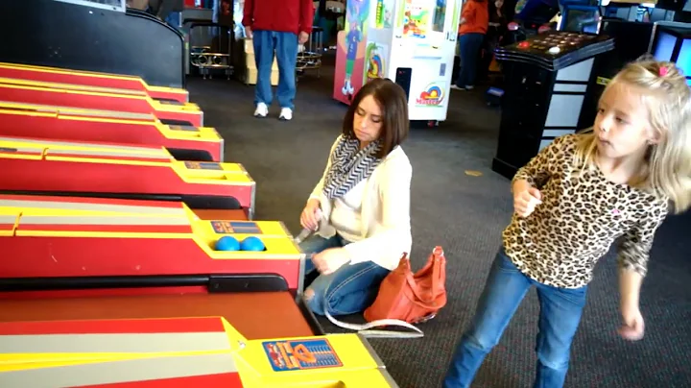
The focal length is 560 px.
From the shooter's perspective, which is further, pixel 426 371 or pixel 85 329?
pixel 426 371

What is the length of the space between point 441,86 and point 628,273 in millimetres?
4335

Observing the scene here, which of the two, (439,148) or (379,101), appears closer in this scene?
(379,101)

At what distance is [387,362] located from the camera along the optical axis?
1.90 meters

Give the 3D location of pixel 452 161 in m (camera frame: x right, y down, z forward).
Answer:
(0.87, -0.26, 4.54)

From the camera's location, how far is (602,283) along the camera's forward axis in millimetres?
2646

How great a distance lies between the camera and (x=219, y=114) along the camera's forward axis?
5316mm

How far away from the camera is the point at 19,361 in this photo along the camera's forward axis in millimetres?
643

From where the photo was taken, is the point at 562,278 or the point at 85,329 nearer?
the point at 85,329

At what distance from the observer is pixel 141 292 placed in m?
1.01

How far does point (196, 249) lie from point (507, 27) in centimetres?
844

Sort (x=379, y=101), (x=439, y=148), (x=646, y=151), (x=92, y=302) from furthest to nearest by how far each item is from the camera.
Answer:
(x=439, y=148) > (x=379, y=101) > (x=646, y=151) > (x=92, y=302)

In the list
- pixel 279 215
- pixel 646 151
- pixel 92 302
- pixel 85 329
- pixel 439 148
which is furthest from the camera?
pixel 439 148

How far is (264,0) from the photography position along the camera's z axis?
4.88 metres

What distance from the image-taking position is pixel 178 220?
1.10 metres

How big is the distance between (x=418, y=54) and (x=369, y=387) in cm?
487

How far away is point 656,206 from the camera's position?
50.7 inches

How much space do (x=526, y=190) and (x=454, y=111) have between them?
554 centimetres

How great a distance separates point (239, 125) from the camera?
498 centimetres

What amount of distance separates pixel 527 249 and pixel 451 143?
3755 millimetres

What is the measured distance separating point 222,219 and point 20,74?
4.70 feet

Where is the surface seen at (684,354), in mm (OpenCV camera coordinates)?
(1289, 611, 2121)

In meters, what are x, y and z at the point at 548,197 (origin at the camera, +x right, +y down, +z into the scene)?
(0.52, 0.01, 1.42)
